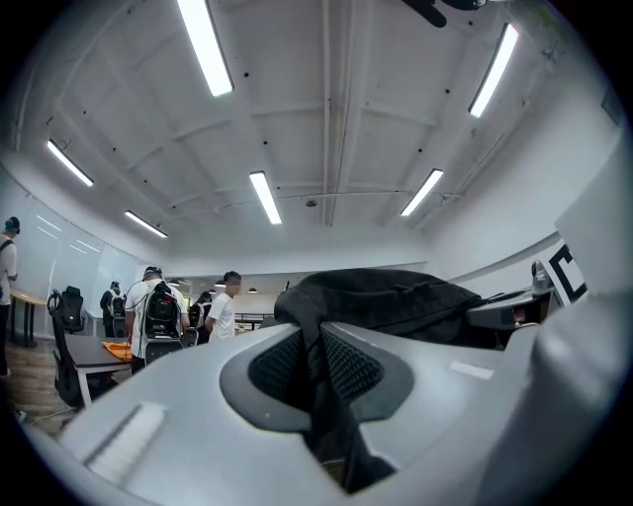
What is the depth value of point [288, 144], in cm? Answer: Looks like 216.7 centimetres.
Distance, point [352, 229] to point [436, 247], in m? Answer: About 2.461 metres, straight-line.
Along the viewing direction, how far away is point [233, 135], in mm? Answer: 1915 millimetres.
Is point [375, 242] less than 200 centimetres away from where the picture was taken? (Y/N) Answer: N.
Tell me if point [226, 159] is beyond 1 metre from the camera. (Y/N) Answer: Y.
